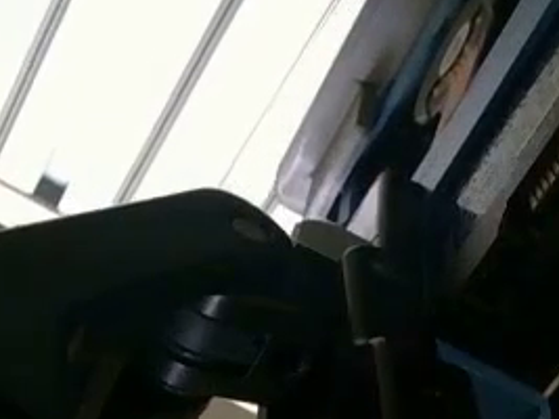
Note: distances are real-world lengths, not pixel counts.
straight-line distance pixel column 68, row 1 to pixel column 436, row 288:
7.1 in
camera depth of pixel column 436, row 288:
4.9 in
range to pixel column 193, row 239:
4.2 in
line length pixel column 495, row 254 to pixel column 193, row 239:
1.7 in
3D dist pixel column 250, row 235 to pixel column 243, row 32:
6.2 in
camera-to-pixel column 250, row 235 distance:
4.4 in
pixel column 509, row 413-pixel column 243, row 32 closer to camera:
pixel column 509, row 413
